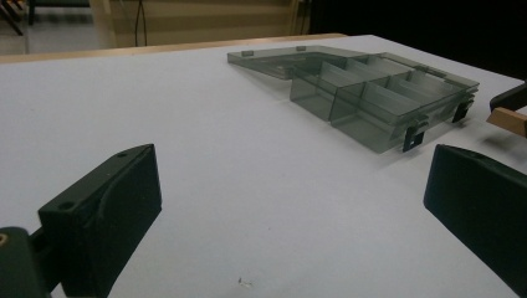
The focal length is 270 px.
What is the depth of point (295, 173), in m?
0.212
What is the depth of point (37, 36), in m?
2.409
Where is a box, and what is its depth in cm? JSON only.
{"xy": [372, 93], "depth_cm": 28.0}
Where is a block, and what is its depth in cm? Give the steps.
Location: (508, 119)
Endpoints: (505, 129), (512, 110)
Span in the image = √((512 − 505)² + (129 − 110)²) = 20 px
Physical span ≈ 1.9 cm
Depth = focal length × physical span ÷ span in the image = 270 × 1.9 ÷ 20 = 25.6 cm
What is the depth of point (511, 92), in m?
0.284
